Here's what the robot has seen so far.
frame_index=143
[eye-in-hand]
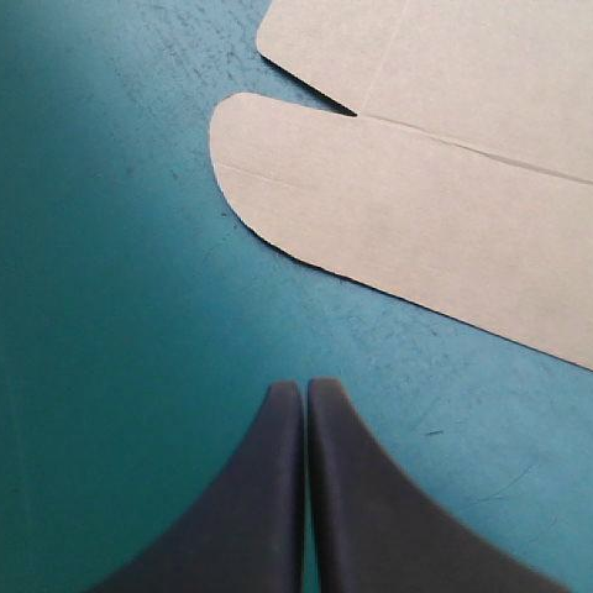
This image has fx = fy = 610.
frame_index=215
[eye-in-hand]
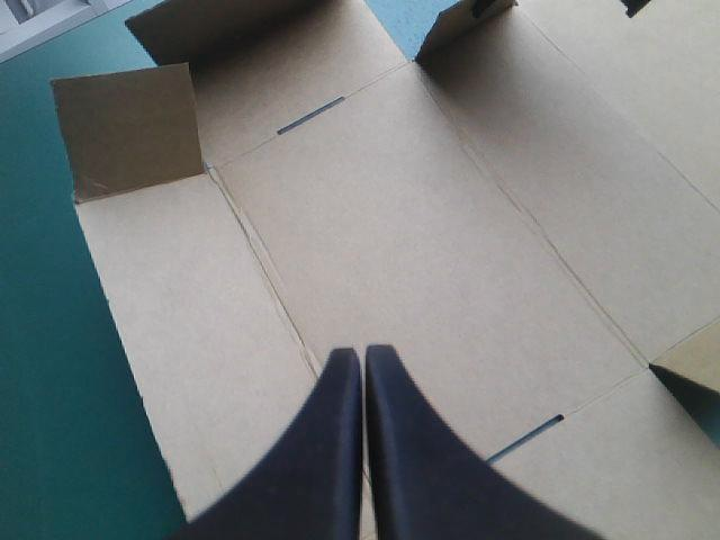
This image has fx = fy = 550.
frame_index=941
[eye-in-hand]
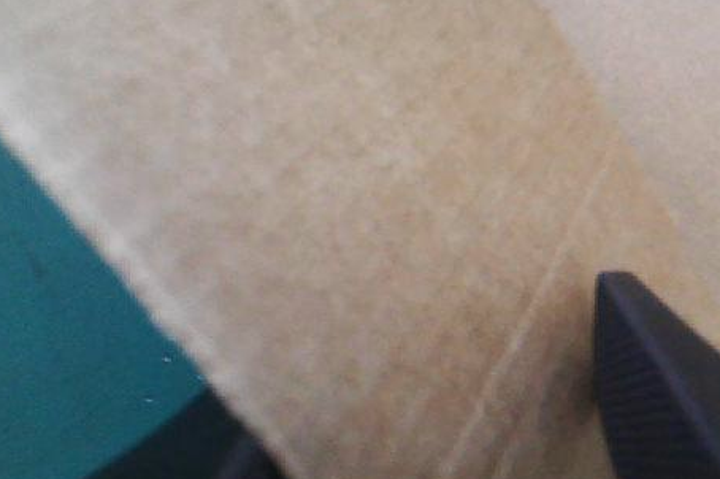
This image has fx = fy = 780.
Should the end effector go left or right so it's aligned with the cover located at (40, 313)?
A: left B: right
A
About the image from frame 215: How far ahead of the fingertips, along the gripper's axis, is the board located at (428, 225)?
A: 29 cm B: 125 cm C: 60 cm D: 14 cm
A
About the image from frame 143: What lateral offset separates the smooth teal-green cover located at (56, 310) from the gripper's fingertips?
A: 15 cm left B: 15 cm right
A
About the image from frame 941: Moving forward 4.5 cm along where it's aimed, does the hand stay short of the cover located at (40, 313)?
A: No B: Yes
B
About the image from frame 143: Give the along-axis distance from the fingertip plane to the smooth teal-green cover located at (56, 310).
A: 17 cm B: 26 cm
B
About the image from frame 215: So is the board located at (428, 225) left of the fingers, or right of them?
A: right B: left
A
